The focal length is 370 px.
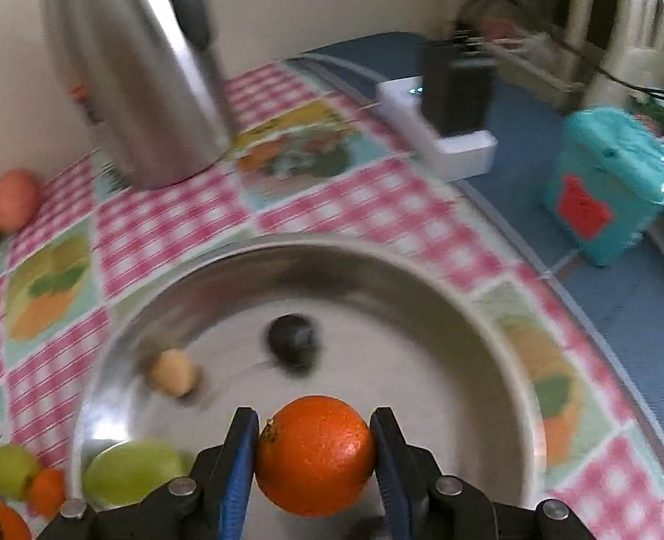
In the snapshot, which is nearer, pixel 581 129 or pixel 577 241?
pixel 581 129

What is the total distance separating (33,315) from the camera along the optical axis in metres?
0.233

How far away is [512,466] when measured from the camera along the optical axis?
0.131 m

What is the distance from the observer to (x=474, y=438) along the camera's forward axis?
15.6cm

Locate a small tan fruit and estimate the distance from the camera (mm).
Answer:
(175, 372), 178 mm

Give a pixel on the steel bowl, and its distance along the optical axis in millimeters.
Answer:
(441, 361), 179 millimeters

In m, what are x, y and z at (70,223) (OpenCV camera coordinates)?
(-0.252, -0.056, 0.290)

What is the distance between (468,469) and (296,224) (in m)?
0.185

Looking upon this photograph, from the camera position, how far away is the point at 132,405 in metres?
0.179

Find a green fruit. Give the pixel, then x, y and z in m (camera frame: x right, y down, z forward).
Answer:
(130,472), at (-0.094, 0.092, 0.133)

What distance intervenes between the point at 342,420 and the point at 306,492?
0.078ft

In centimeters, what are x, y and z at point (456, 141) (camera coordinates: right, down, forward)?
(9.2, -9.8, 25.0)

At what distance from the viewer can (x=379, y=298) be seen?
19.7 cm

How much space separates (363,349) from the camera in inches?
7.67

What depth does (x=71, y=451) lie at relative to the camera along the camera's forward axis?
0.464ft

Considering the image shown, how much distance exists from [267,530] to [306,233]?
15.9 cm

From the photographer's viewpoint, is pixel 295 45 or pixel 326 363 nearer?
pixel 326 363

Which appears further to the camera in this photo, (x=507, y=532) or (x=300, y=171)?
(x=300, y=171)

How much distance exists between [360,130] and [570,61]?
0.299 meters

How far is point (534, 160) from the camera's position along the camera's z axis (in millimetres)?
276
